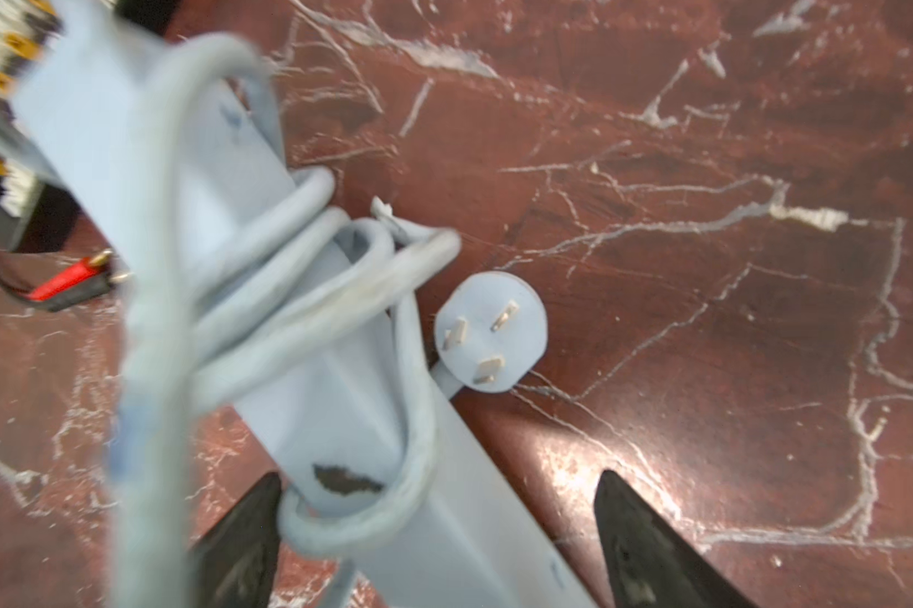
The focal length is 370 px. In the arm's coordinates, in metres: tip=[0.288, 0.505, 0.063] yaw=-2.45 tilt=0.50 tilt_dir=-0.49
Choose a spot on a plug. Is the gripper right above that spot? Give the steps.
Plug: pixel (492, 327)
Going straight down, the gripper lands at: (439, 489)
Gap right in the image ≈ 0.010 m
Gap up in the image ≈ 0.034 m
Image right, in the arm's axes = (cos(yaw), sin(yaw)) = (cos(-2.45), sin(-2.45)) = (-0.770, -0.638)
Image up, in the arm's axes = (-sin(yaw), cos(yaw)) = (0.638, -0.770)
Move = gap right × image right + gap up × image up = 0.010 × (-0.770, -0.638) + 0.034 × (0.638, -0.770) = (0.014, -0.033) m
Goal = tip + move = (0.288, 0.505) + (0.014, -0.033) = (0.302, 0.472) m
Length of the move = √(0.014² + (-0.033)²) = 0.036 m
Lined up (within 0.02 m)? 0.036 ≥ 0.02, so no
